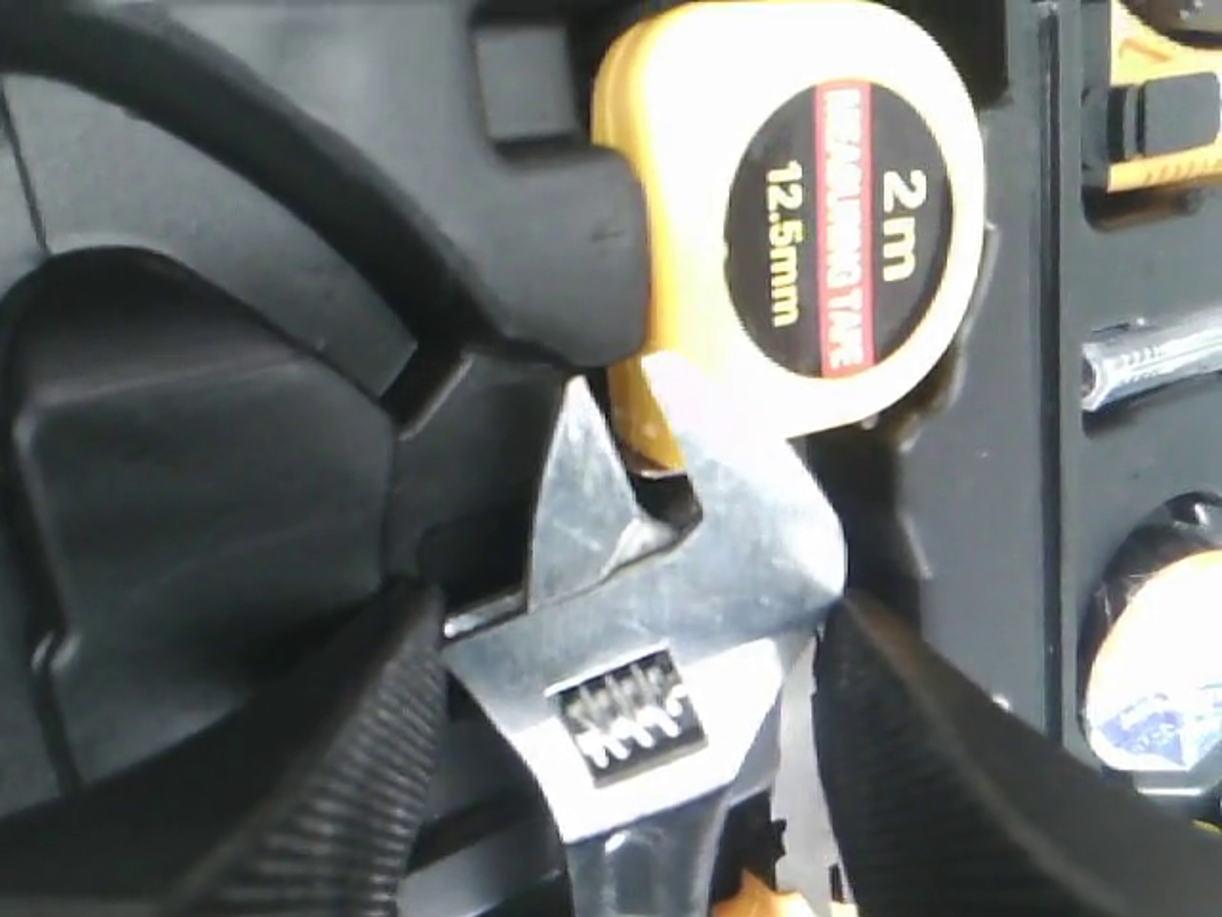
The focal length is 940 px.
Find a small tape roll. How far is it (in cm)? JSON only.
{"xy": [1150, 673], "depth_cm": 19.4}
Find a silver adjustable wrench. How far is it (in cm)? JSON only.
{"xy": [669, 575], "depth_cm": 11.8}
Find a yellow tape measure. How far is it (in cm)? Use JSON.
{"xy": [802, 191], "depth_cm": 13.1}
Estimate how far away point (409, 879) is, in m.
0.12
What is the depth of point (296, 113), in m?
0.10
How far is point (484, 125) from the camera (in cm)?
11.1
